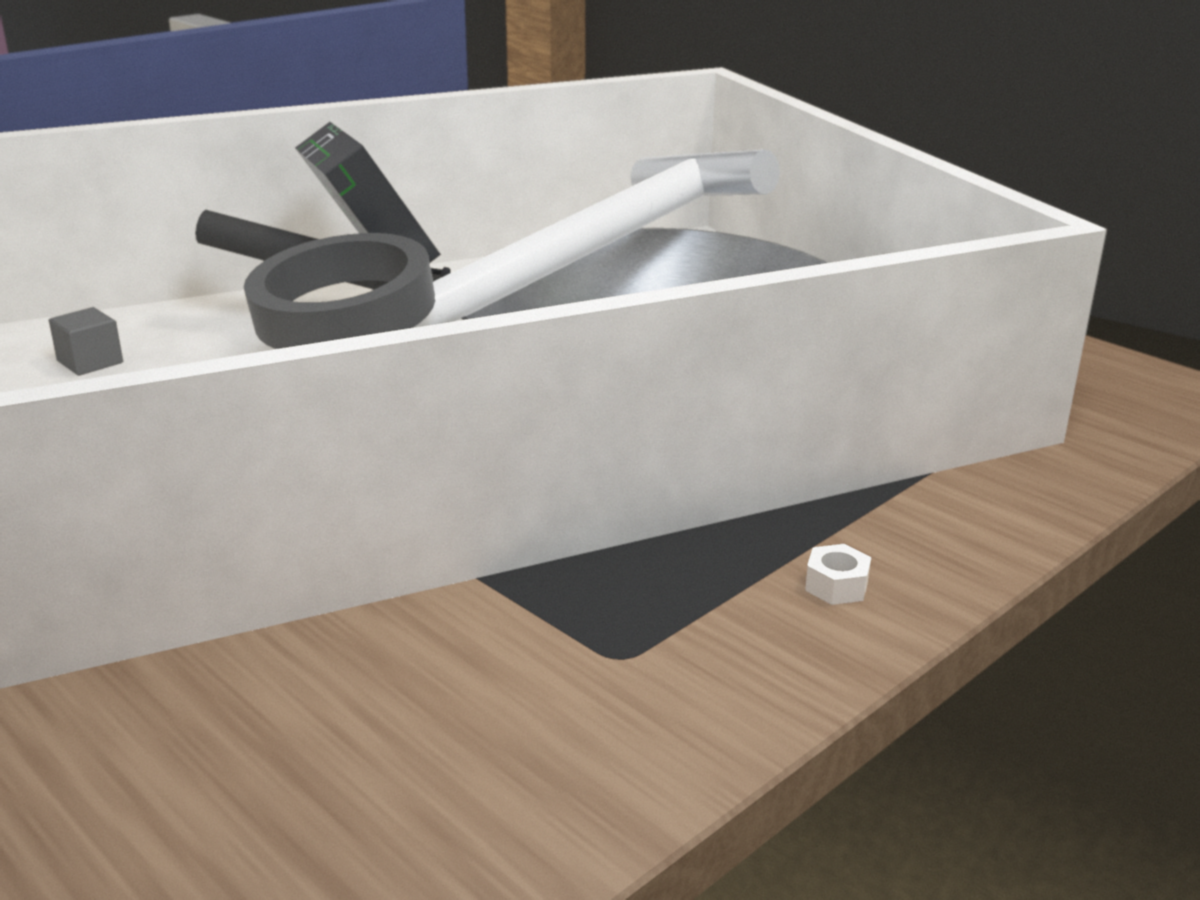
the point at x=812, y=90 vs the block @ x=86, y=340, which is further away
point at x=812, y=90
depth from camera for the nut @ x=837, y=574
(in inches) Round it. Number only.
22
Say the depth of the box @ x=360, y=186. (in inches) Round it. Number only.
29
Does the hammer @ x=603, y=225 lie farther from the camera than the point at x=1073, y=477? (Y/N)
Y
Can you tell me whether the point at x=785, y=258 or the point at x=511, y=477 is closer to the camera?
point at x=511, y=477
